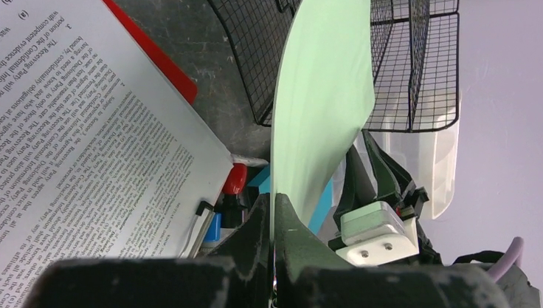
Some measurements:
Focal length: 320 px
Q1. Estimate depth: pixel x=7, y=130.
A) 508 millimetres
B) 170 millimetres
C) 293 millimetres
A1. B) 170 millimetres

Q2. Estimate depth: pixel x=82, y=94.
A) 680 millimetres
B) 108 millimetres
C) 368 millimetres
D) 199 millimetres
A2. D) 199 millimetres

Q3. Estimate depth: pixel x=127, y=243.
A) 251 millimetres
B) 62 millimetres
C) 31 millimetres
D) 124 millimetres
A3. A) 251 millimetres

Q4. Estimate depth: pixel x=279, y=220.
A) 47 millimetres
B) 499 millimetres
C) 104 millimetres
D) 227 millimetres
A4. C) 104 millimetres

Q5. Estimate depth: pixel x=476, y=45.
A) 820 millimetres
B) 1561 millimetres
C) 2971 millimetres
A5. A) 820 millimetres

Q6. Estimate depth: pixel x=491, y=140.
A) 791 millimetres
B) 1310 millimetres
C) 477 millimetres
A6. A) 791 millimetres

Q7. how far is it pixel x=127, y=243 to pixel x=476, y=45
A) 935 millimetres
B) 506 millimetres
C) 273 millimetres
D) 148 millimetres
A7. A) 935 millimetres

